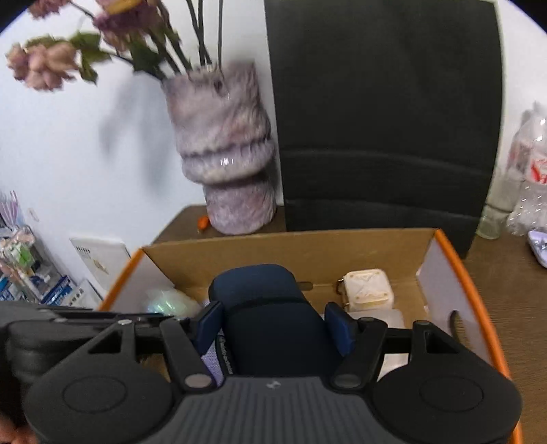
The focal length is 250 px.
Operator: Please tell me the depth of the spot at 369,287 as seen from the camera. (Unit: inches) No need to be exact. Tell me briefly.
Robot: 9 inches from the camera.
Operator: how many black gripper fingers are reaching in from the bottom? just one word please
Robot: two
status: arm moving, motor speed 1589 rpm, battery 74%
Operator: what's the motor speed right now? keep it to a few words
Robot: 1589 rpm
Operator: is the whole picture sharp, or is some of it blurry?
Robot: the middle is fairly clear, but the dark part at the left edge is blurry.
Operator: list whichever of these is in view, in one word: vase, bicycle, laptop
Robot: vase
